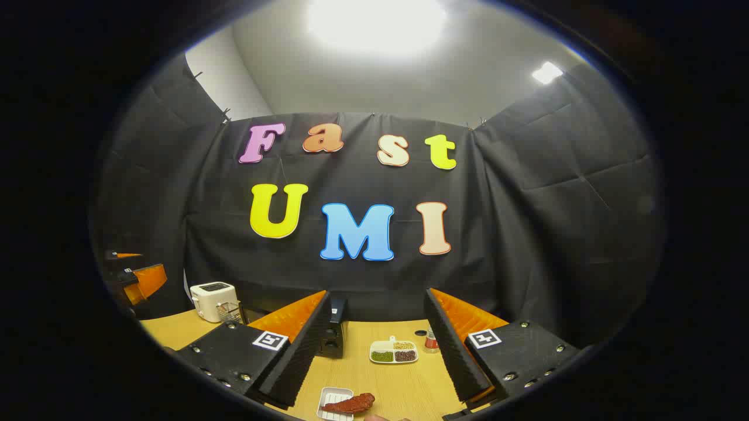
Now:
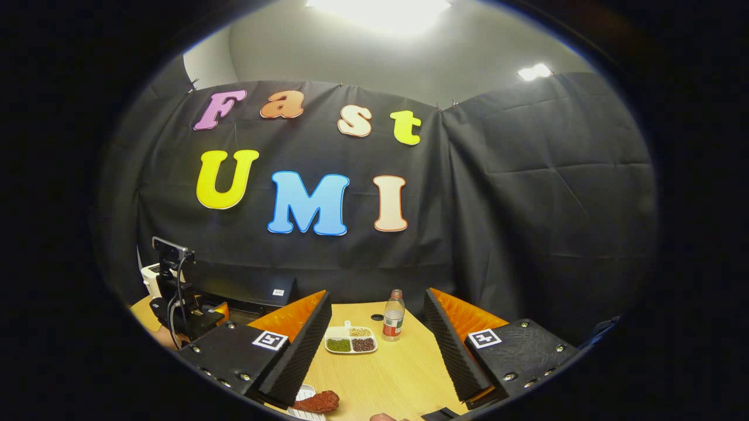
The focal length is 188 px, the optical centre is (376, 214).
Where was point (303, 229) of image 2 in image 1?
[353, 256]
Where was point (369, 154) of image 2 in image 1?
[410, 182]
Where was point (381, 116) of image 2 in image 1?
[416, 143]
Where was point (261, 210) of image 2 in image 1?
[313, 239]
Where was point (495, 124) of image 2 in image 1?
[523, 138]
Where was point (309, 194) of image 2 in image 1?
[357, 224]
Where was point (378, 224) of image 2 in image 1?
[423, 249]
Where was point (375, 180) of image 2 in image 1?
[418, 207]
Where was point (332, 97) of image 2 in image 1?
[368, 128]
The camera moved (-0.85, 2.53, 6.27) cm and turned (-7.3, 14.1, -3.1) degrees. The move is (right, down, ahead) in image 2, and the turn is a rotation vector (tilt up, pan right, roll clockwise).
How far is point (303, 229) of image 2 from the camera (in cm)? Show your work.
Match in image 1: (353, 256)
Lens distortion: small
Without the rotation = (353, 256) rotated by (7.3, -14.1, 3.1) degrees = (303, 231)
Parallax in y = 231 − 229 = 2 px, too small to triangulate
Estimated depth ≈ 70.7 cm
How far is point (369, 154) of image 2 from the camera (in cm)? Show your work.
Match in image 1: (410, 182)
Lens distortion: too large to triangulate
Estimated depth ≈ 82.8 cm
